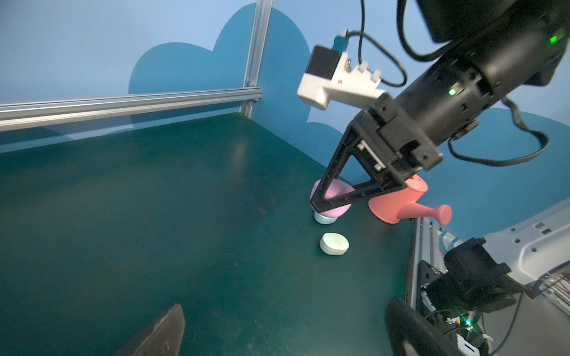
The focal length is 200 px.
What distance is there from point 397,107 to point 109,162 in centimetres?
49.9

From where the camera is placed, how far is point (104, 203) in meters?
0.336

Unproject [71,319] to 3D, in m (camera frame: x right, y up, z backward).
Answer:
(-0.239, -0.133, -0.226)

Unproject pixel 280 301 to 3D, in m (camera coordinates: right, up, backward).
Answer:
(-0.001, -0.159, -0.314)

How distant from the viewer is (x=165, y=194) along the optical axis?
386 millimetres

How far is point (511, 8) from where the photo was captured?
12.5 cm

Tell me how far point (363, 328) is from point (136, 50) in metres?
0.668

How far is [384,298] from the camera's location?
381 mm

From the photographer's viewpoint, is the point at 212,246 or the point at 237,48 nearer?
the point at 212,246

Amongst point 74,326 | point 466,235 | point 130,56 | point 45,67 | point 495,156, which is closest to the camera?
point 74,326

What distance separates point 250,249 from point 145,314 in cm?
16.5

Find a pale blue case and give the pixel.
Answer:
(321, 219)

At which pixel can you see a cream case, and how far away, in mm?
(334, 244), 400 mm

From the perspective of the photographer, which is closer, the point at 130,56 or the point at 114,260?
the point at 114,260

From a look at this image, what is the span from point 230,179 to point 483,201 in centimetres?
65.1

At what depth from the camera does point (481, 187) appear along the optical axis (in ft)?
1.671

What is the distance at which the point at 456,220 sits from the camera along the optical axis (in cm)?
56.8

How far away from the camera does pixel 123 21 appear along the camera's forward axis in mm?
386

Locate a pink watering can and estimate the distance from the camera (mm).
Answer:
[400, 207], 505 mm

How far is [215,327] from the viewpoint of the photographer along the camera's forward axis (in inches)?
10.37
